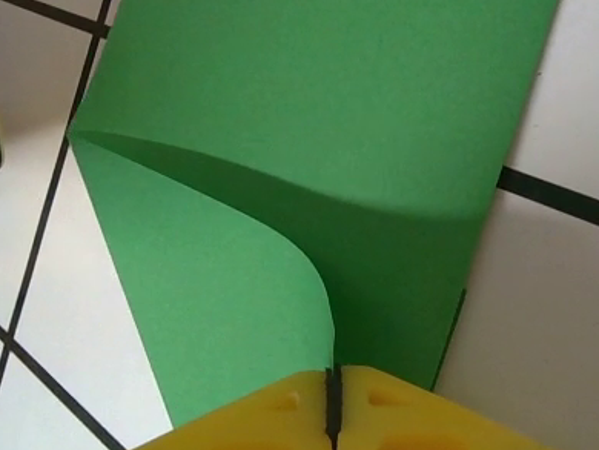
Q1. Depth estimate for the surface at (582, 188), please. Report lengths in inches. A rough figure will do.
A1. 4 inches

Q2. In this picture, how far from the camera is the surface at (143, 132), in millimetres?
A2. 157 millimetres

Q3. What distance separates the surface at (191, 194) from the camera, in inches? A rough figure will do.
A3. 6 inches

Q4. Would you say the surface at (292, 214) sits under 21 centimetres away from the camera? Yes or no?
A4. Yes

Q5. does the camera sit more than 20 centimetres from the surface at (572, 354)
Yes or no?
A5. No

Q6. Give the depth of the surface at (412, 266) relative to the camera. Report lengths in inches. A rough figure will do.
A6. 4 inches

